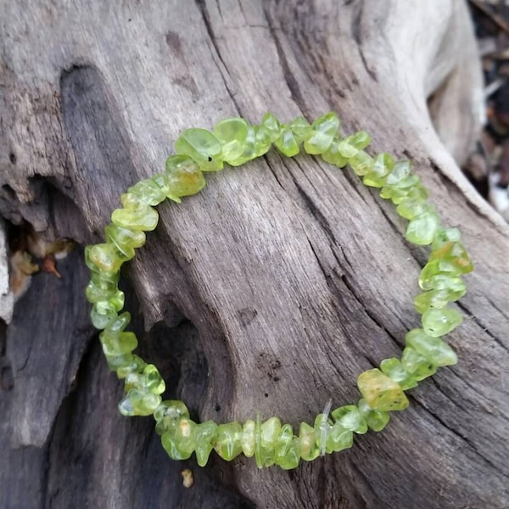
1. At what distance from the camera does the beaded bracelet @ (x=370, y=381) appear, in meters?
Maybe 0.154 meters.
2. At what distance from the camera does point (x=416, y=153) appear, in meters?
Maybe 0.180 meters.
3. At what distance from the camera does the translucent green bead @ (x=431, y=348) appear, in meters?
Maybe 0.153 meters.
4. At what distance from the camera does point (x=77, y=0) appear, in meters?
Maybe 0.172 meters.
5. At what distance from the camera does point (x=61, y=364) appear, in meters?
Maybe 0.172 meters.
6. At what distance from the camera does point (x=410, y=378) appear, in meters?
Maybe 0.155 meters.
